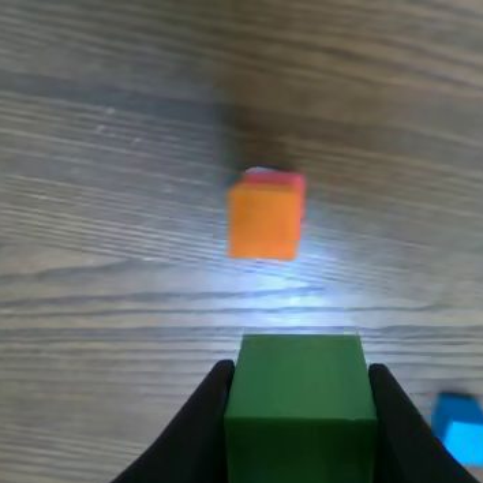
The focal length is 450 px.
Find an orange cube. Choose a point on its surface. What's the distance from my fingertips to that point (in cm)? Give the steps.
Where the fingertips would meet: pixel (299, 387), depth ≈ 9.9 cm
Orange cube: pixel (265, 223), depth ≈ 19.1 cm
Ahead = object depth - fingertip depth = 19.1 - 9.9 = 9.2 cm
Right of the fingertips ≈ -1.4 cm
Down from the fingertips ≈ -4.2 cm
Distance = √(ahead² + right² + down²) = √(9.2² + (-1.4)² + (-4.2)²) = 10.2 cm
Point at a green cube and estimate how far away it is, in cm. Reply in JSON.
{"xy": [298, 399], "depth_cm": 8.1}
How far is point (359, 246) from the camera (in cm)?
24.8
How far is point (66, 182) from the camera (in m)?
0.242
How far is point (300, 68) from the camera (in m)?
0.227
